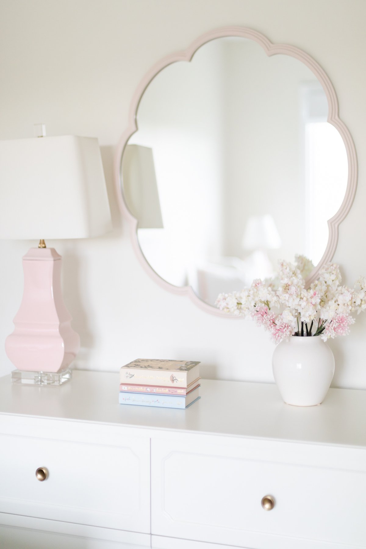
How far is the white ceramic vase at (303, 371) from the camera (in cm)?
139.4
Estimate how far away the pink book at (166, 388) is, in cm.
144.1
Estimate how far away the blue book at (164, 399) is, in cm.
144.6
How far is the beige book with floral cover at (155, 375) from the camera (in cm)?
145.0
